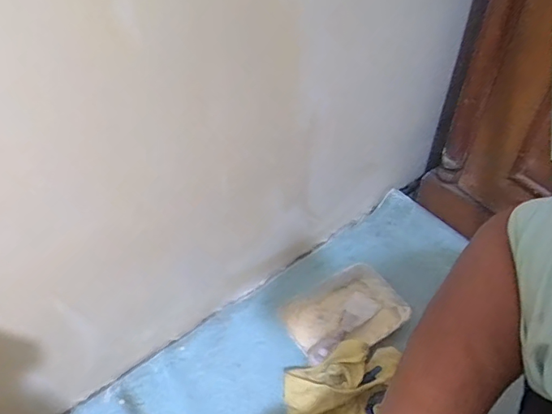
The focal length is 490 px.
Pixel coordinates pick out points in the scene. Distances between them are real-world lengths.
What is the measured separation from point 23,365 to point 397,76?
0.60m

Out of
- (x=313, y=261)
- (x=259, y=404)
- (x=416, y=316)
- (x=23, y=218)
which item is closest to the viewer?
(x=23, y=218)

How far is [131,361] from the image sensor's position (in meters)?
0.68

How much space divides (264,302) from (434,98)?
41.7cm

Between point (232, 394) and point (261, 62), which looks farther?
point (232, 394)

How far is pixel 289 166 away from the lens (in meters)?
0.69

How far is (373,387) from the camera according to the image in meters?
0.61

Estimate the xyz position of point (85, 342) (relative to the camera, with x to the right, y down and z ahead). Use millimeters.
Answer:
(-229, 164, 587)

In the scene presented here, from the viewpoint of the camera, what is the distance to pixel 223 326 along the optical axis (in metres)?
0.72

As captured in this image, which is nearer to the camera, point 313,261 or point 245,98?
point 245,98

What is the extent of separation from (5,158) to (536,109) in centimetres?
58.8

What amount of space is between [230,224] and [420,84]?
0.35 m

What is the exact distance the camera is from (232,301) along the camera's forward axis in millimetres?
757

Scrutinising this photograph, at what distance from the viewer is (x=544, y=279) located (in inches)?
11.91

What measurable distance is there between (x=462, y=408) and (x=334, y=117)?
0.47m

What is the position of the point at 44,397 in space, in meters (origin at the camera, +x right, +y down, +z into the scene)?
(-0.283, 0.232, 0.596)

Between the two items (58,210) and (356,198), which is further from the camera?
(356,198)

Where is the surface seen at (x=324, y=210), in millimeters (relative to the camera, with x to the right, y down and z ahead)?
(81, 6, 815)

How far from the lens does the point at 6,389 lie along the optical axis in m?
0.55

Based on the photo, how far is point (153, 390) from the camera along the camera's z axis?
66.2 centimetres

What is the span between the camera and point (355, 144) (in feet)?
2.52

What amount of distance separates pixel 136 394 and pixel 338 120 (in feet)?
1.55

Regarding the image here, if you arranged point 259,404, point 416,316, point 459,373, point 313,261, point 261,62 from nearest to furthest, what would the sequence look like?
point 459,373 → point 261,62 → point 259,404 → point 416,316 → point 313,261
